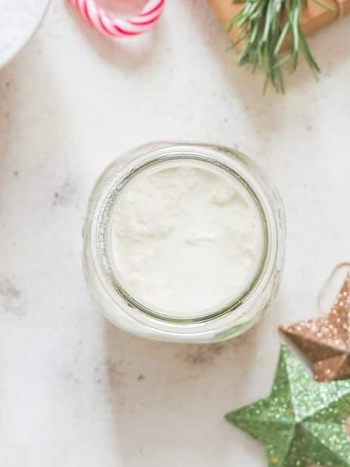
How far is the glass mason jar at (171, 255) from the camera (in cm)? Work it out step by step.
Edge pixels: (82, 242), (285, 242)
Actual size ≈ 8.5 cm
Apparent size = 285 − 82 = 203 px
Focal length ≈ 1560 px
Distance from the camera = focal length × actual size ÷ apparent size = 1560 × 8.5 ÷ 203 = 65.3 cm
